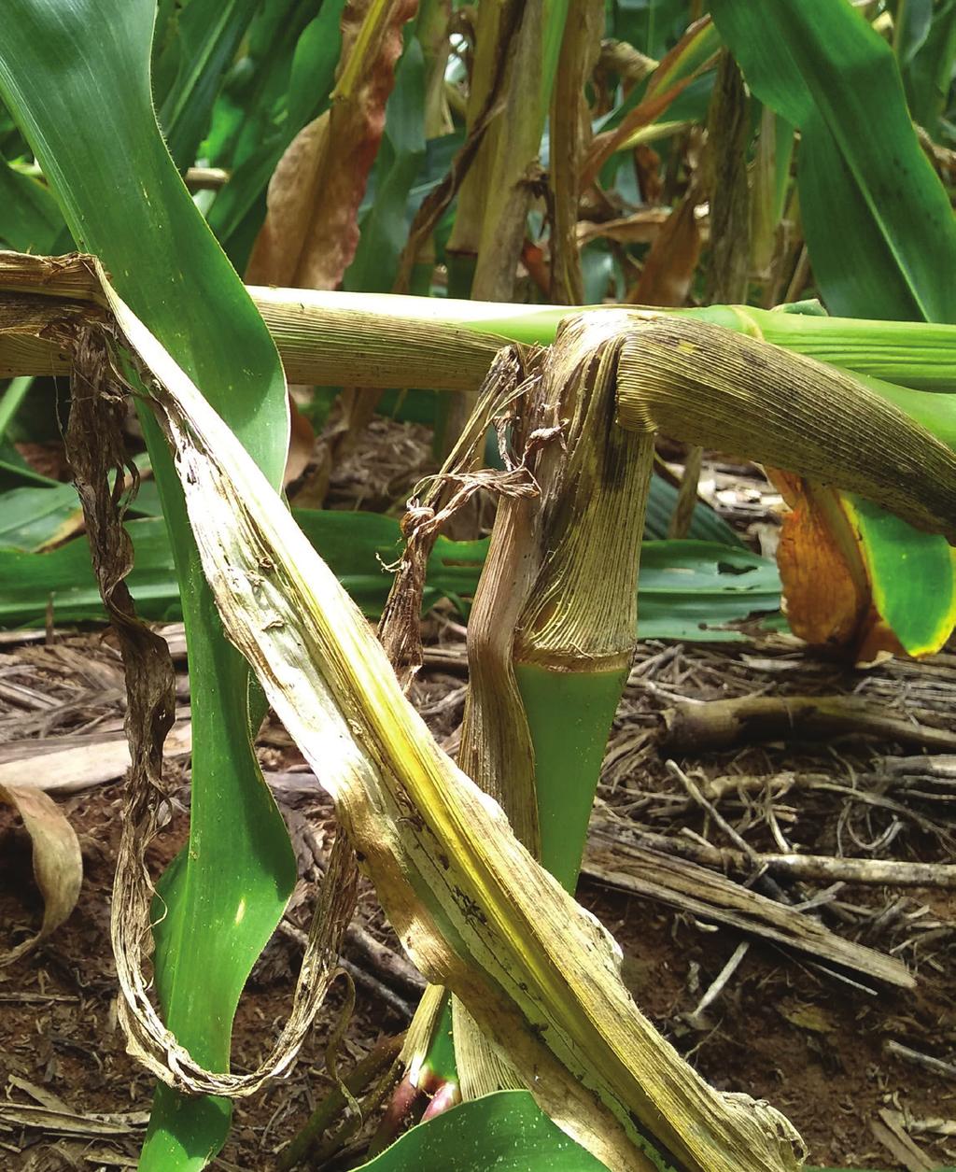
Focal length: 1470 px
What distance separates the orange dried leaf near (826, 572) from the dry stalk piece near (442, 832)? Approx. 29.5 centimeters.
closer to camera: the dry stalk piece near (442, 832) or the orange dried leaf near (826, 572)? The dry stalk piece.
